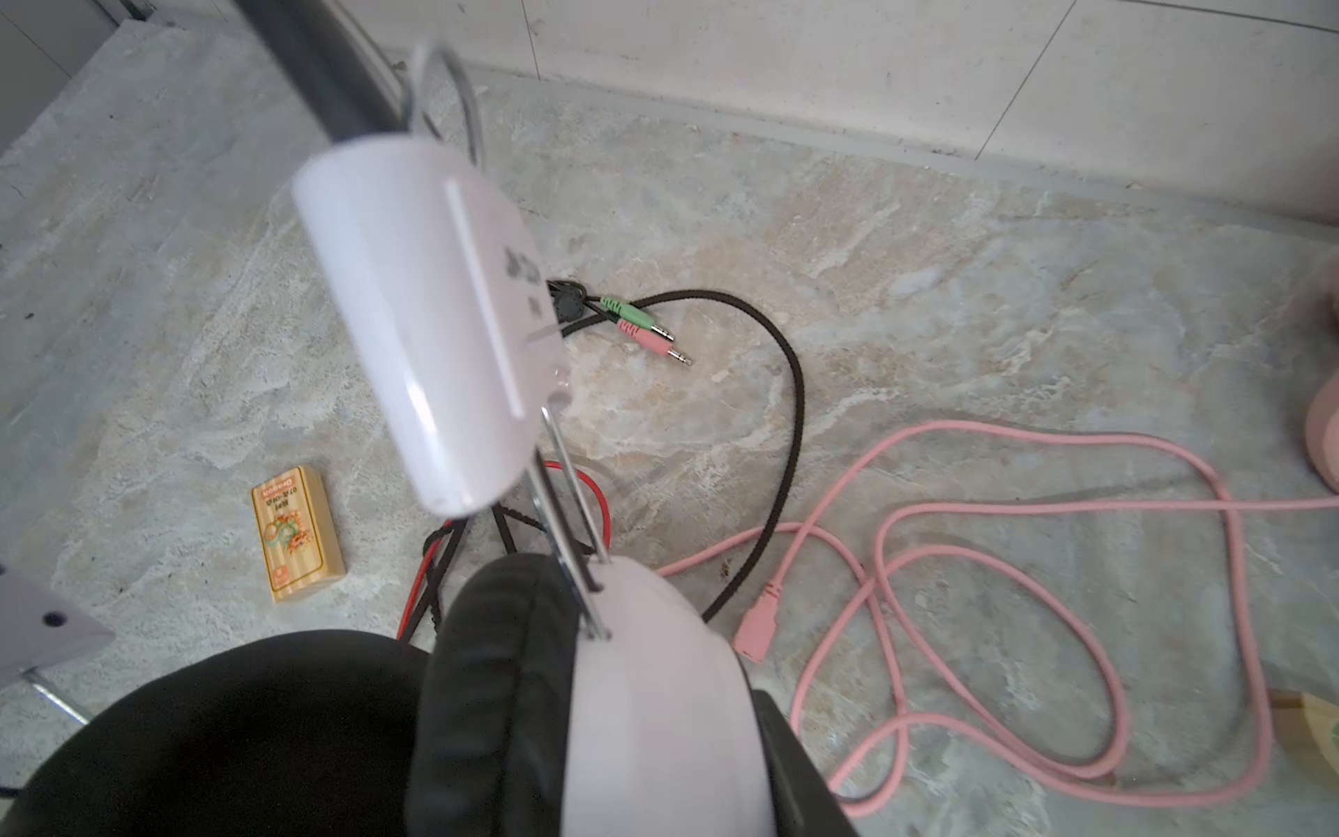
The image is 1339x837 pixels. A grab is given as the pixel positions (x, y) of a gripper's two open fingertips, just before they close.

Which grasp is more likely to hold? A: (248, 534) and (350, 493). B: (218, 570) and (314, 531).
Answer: A

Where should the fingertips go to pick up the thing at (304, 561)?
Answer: [[257, 560], [351, 511]]

